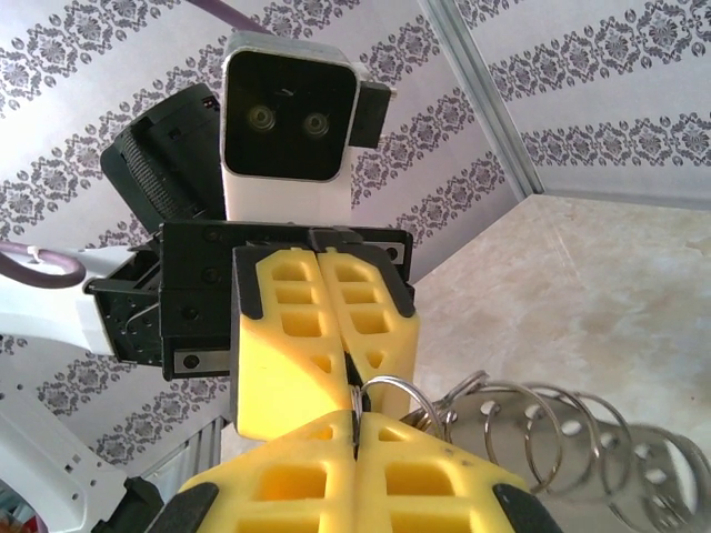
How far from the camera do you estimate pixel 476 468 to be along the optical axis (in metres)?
0.067

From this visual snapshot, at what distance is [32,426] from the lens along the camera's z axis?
1.296ft

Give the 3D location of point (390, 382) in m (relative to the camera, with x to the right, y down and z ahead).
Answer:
(0.008, 0.027, 0.106)

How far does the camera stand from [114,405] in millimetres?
746

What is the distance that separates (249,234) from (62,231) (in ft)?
2.154

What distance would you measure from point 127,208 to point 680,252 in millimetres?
752

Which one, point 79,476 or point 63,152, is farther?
point 63,152

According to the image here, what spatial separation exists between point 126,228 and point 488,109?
0.653 meters

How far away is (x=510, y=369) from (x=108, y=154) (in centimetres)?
43.4

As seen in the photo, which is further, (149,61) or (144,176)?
(149,61)

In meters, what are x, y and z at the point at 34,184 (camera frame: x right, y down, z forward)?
(-0.477, -0.128, 0.642)

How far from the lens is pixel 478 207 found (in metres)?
0.845

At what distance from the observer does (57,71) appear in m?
0.618

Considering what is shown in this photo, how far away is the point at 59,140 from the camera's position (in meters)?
0.638

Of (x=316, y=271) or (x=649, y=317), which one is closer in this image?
(x=316, y=271)

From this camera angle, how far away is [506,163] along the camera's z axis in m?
0.832

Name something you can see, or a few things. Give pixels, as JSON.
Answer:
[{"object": "strip", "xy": [656, 478]}]

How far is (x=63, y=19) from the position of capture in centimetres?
60.6
